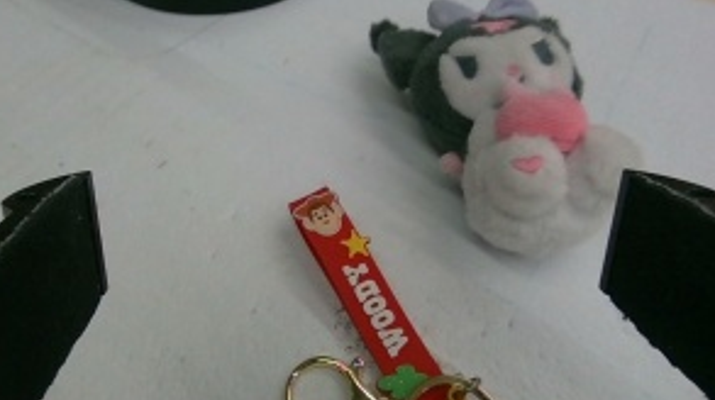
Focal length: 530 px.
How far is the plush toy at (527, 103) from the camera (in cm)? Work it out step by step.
Actual size ~ 5.8 cm
Opposite edges: (440, 152), (579, 76)
Size in pixels = sqrt((579 - 440)**2 + (152 - 76)**2) = 158 px
Depth = focal length * actual size / size in pixels = 530 * 5.8 / 158 = 19.5 cm
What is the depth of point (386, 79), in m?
0.264
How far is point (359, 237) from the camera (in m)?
0.185
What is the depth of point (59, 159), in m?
0.229
